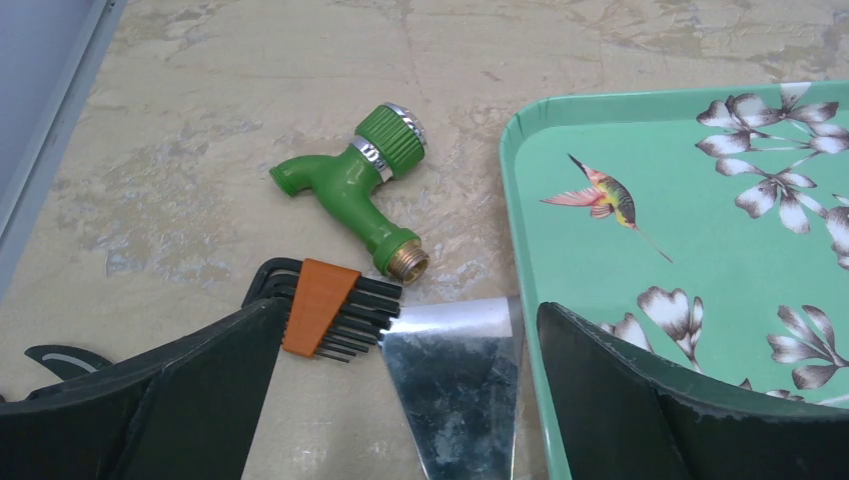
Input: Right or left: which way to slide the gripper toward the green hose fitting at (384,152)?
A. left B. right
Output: A. left
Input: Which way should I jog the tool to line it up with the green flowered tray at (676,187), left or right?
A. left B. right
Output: B. right
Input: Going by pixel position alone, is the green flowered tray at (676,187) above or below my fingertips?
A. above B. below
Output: A. above
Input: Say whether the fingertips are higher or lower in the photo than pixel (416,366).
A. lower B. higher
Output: B. higher
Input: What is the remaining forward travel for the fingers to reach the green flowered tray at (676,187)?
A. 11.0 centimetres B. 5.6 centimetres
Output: A. 11.0 centimetres
